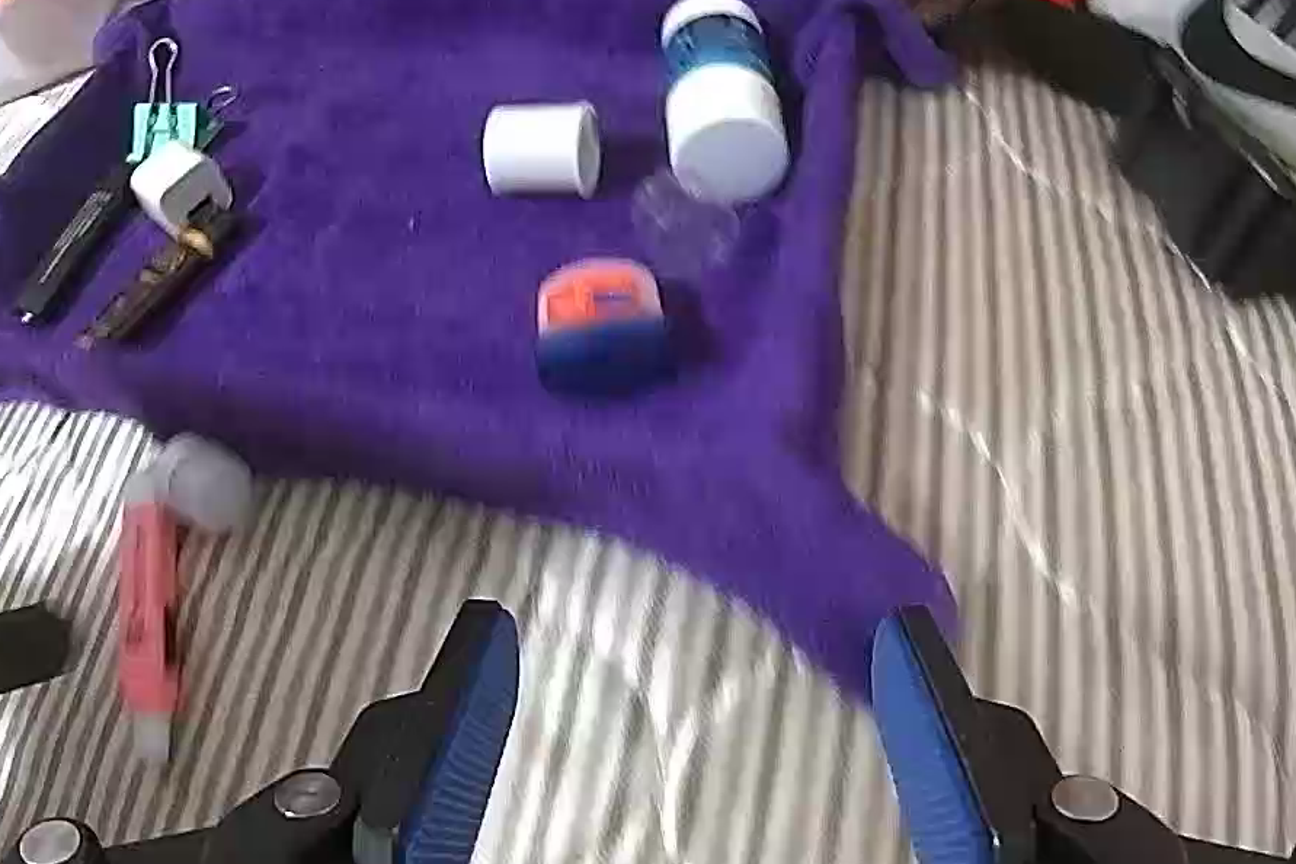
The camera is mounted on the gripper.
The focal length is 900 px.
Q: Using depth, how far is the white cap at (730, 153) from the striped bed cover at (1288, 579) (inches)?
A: Close to 7.9in.
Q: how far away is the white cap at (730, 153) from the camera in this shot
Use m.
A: Maybe 0.261m.
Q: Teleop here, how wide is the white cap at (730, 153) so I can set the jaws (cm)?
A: My estimate is 3.5cm.
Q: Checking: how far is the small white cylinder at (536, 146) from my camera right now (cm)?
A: Maybe 26.8cm.
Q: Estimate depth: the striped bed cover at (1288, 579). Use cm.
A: I'd say 19.8cm.
